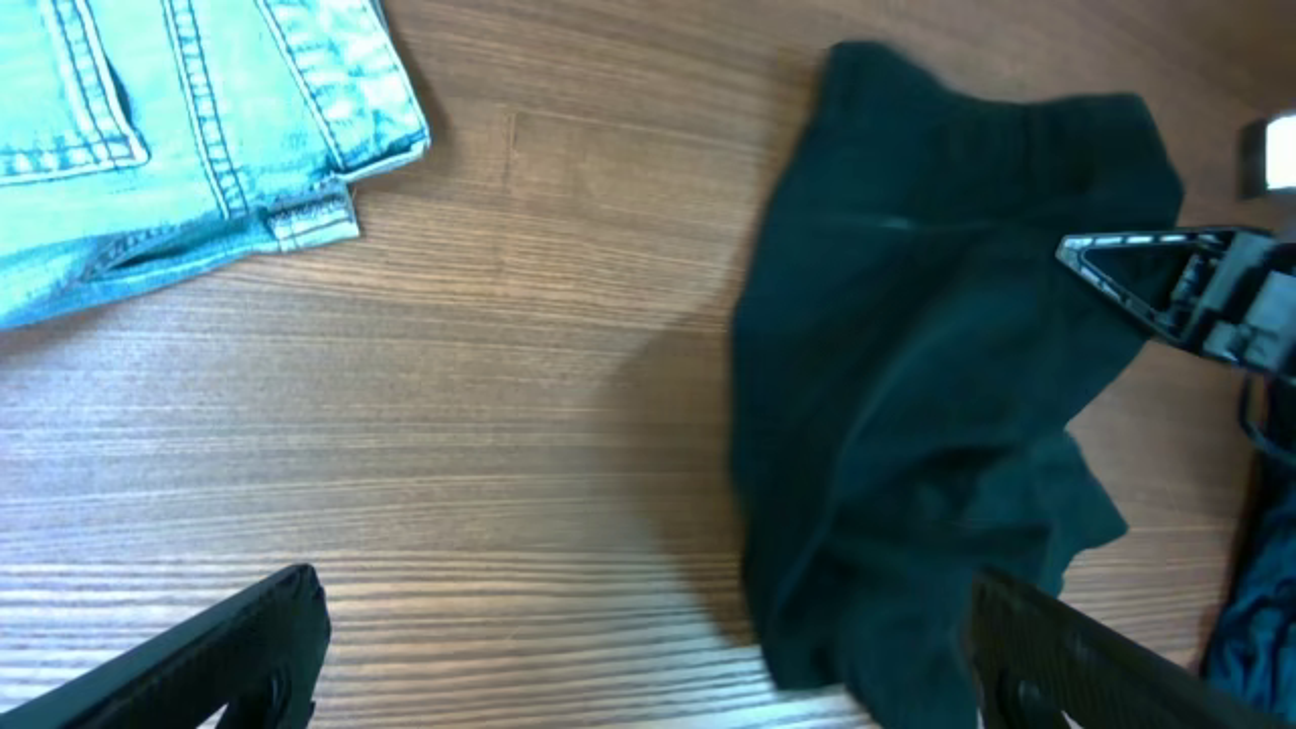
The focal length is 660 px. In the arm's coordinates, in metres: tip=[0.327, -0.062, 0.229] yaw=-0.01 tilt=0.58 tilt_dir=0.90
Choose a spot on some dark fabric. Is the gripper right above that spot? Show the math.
Dark fabric: pixel (928, 345)
Going straight down, the gripper lands at: (459, 431)
Error right in the picture ≈ 0.277 m
Error up in the picture ≈ 0.047 m
Picture right, in the arm's axes = (cos(yaw), sin(yaw)) = (cos(-0.01), sin(-0.01)) = (1.000, -0.010)
Picture up, in the arm's axes = (-sin(yaw), cos(yaw)) = (0.010, 1.000)
Move = error right × picture right + error up × picture up = 0.277 × (1.000, -0.010) + 0.047 × (0.010, 1.000) = (0.277, 0.044) m
Target = tip + move = (0.327, -0.062) + (0.277, 0.044) = (0.604, -0.018) m
Distance to move = √(0.277² + 0.044²) = 0.280 m
Lined up (within 0.02 m)? 0.280 ≥ 0.02, so no
